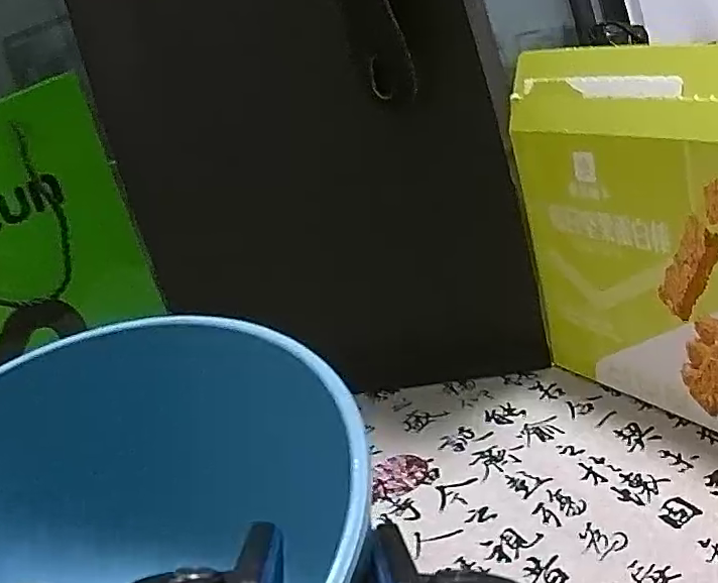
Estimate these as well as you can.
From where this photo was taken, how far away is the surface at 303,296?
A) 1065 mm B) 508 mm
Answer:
B
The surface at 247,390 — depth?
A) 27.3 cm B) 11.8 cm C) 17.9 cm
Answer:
C
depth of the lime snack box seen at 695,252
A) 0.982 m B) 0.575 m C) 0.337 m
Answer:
C
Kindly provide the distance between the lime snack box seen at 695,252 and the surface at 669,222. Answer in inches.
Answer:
0.8 in
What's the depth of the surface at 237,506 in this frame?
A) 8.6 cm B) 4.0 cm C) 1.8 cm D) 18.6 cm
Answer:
D
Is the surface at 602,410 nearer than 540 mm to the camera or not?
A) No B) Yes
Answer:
B
